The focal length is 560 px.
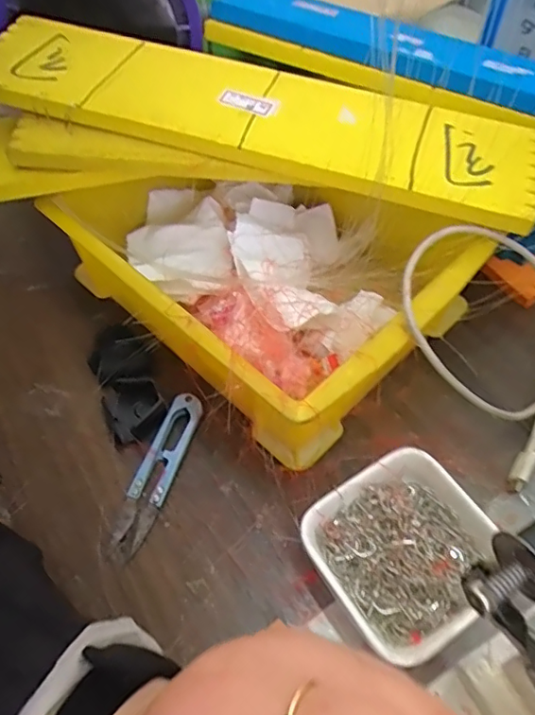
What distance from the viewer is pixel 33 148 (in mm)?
337

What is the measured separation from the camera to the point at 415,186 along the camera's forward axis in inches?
12.18

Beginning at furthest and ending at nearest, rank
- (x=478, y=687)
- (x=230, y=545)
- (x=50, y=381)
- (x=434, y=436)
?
(x=50, y=381)
(x=434, y=436)
(x=230, y=545)
(x=478, y=687)

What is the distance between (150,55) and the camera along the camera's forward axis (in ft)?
1.24

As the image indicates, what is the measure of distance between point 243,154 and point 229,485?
7.53 inches

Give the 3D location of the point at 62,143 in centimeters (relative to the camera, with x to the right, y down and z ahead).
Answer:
(-12.3, -12.8, 33.3)

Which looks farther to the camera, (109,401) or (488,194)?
(109,401)

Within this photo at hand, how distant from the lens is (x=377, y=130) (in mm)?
333

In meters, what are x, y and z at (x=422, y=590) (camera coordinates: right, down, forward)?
(0.073, 0.110, 0.265)

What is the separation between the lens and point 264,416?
0.32 metres

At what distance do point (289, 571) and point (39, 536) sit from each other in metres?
0.14

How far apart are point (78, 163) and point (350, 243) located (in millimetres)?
185

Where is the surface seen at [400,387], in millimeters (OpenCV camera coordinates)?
(83, 19, 352)

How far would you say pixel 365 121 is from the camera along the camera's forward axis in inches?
13.27

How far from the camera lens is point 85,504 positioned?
0.32 m

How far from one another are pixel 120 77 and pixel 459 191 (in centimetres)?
22.8

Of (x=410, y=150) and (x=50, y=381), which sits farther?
(x=50, y=381)

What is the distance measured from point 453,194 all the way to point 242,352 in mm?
148

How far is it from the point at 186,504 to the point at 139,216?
0.22 m

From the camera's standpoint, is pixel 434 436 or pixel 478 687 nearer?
pixel 478 687

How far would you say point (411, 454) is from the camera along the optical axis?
291mm

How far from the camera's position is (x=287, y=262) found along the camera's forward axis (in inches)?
14.16

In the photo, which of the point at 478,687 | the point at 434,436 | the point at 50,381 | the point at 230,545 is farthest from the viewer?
the point at 50,381
